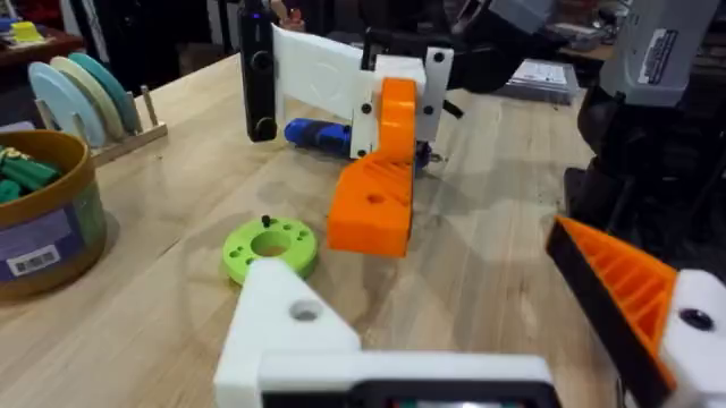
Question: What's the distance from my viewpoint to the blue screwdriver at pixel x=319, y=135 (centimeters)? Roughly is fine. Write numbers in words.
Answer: fifty-six centimetres

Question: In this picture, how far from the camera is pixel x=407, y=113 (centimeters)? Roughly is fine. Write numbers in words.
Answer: twenty-three centimetres

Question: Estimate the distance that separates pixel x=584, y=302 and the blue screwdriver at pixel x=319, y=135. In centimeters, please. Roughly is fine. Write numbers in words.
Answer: forty-three centimetres

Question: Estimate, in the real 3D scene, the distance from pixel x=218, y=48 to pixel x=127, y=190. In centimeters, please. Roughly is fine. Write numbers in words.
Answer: two hundred four centimetres

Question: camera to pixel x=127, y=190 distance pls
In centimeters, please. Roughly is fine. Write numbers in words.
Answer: forty-nine centimetres

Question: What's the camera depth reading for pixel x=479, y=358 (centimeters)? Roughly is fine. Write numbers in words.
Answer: eleven centimetres

